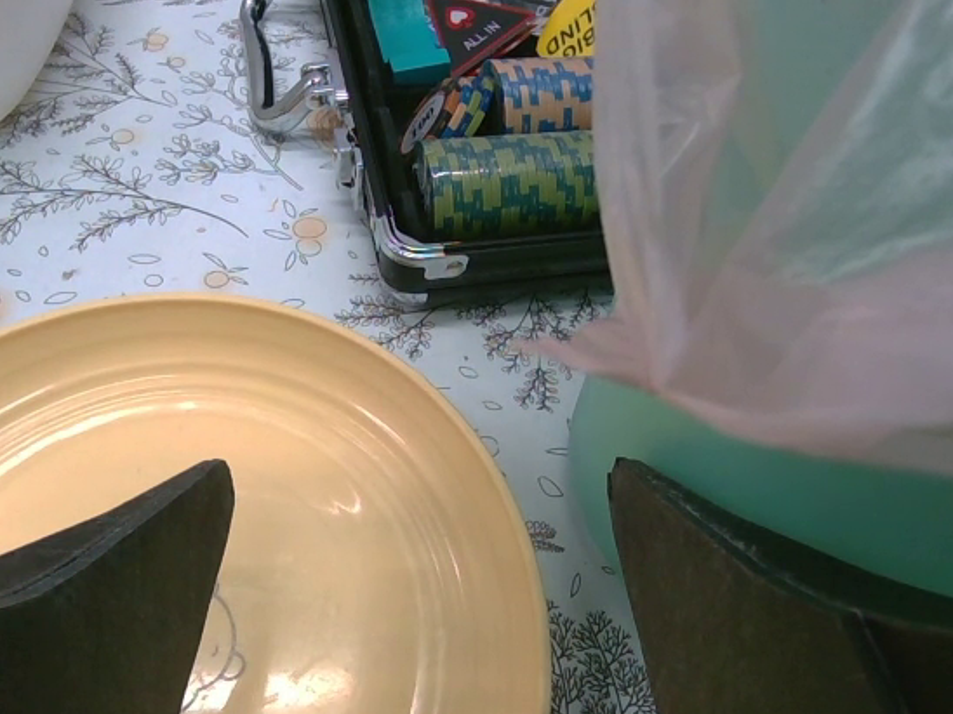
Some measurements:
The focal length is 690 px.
| depth at the yellow plate at (373, 661) | 183 mm |
| side shift to align with the yellow plate at (373, 661) | left 12 mm |
